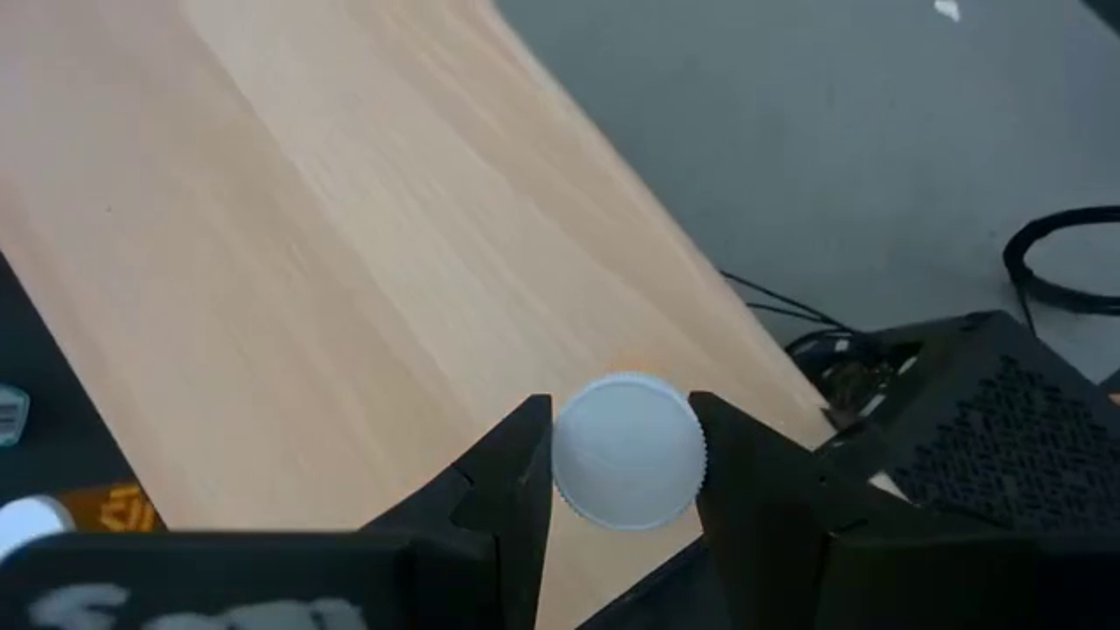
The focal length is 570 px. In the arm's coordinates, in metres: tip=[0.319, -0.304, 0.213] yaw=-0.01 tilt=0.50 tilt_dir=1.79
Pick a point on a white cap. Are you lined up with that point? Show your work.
White cap: pixel (627, 434)
Going straight down, the gripper lands at: (617, 413)
Gap right in the image ≈ 0.002 m
Gap up in the image ≈ -0.003 m
Image right, in the arm's axes = (cos(yaw), sin(yaw)) = (cos(-0.01), sin(-0.01)) = (1.000, -0.010)
Image up, in the arm's axes = (-sin(yaw), cos(yaw)) = (0.010, 1.000)
Move = gap right · image right + gap up · image up = 0.002 · (1.000, -0.010) + (-0.003) · (0.010, 1.000) = (0.002, -0.003) m
New position = tip + move = (0.319, -0.304) + (0.002, -0.003) = (0.321, -0.307) m
Distance to move = √(0.002² + (-0.003)²) = 0.004 m
Lined up (within 0.02 m)? 0.004 < 0.02, so yes
